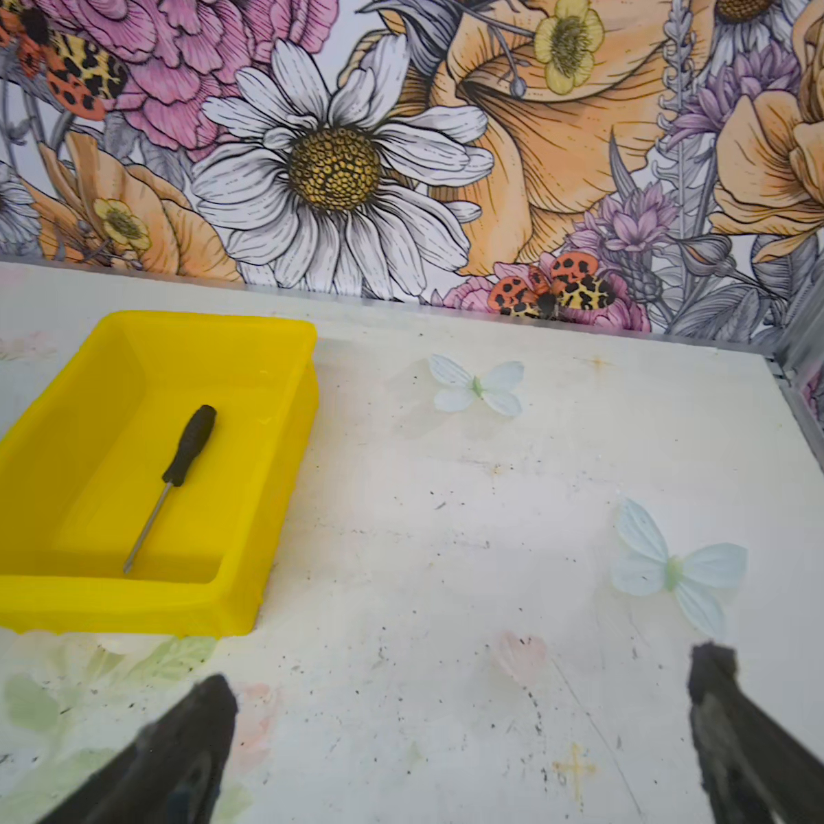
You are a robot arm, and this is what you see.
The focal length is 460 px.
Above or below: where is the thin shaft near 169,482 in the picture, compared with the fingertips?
above
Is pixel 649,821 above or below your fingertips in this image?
below
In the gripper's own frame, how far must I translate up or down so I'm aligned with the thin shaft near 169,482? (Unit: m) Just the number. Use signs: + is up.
-0.11
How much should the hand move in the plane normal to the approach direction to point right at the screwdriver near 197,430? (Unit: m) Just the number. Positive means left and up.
0.22, -0.09
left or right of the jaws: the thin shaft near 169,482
left
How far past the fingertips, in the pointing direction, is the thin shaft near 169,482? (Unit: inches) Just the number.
10
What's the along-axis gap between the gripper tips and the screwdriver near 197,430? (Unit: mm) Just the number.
292
